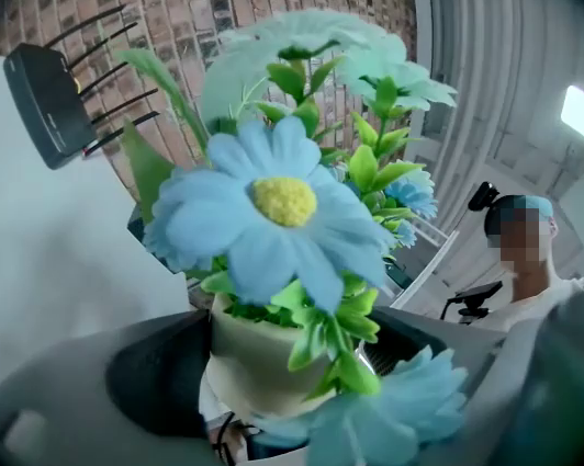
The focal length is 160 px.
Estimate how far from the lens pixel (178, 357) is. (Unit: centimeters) 4.6 centimeters.
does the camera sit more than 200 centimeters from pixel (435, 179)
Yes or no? no
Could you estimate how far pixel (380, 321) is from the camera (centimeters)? About 6.4 centimeters.
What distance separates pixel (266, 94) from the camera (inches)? Somewhere near 17.6 inches.
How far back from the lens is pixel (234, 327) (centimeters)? Estimated at 6.2 centimeters.
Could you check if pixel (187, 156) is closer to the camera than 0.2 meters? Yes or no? no
